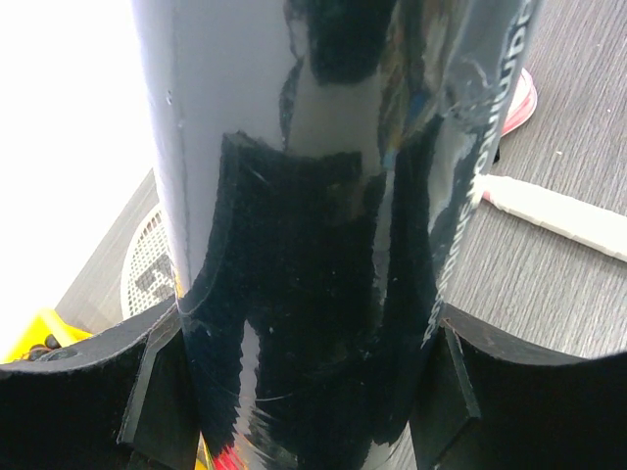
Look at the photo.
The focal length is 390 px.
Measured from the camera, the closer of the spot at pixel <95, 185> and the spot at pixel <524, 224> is the spot at pixel <524, 224>.
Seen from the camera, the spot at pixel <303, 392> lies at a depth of 8 cm.
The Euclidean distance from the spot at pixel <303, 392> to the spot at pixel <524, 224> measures 27 cm.
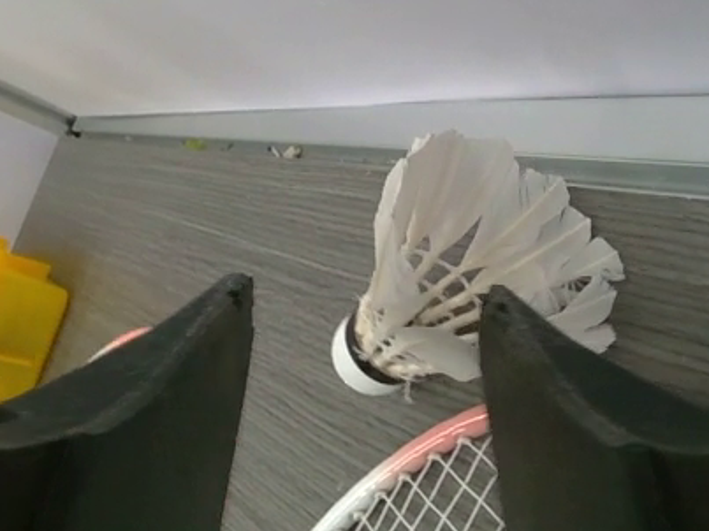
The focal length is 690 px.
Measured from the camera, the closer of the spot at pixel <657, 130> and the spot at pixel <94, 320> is the spot at pixel <657, 130>.
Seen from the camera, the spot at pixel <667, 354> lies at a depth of 16 cm.
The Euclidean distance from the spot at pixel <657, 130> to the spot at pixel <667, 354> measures 6 cm.
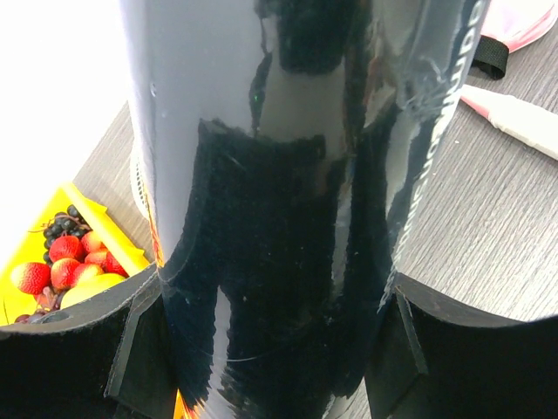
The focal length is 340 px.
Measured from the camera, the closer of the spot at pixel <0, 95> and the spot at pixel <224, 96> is the spot at pixel <224, 96>.
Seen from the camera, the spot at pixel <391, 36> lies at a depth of 5 cm.
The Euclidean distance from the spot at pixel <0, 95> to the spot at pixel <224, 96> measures 63 cm.
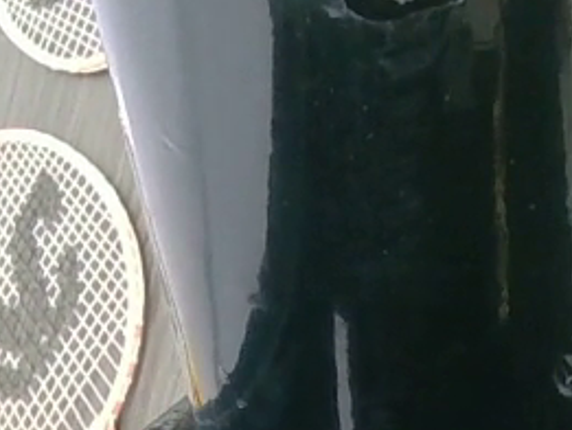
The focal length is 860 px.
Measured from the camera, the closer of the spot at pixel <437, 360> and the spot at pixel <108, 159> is the spot at pixel <437, 360>.
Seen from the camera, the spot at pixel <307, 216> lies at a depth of 8 cm.
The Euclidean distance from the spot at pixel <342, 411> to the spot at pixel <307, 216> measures 2 cm.
